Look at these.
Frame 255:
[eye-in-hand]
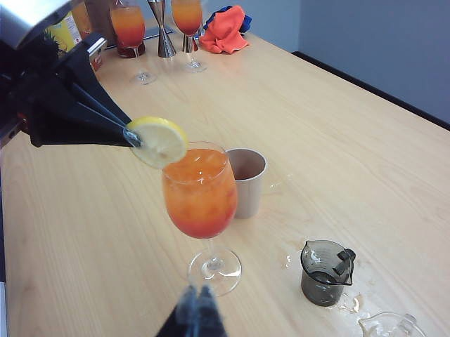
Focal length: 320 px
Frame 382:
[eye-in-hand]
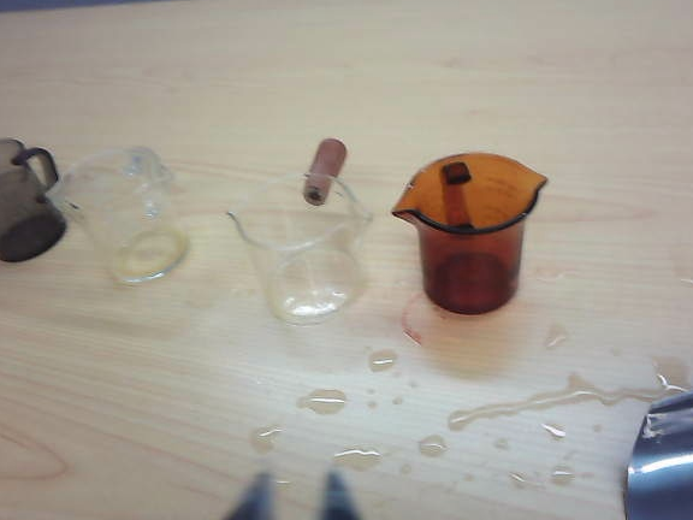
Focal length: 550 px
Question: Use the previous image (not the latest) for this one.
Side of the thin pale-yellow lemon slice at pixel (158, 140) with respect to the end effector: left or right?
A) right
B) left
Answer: B

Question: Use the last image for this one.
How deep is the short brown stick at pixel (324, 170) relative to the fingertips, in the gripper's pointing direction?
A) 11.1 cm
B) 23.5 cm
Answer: B

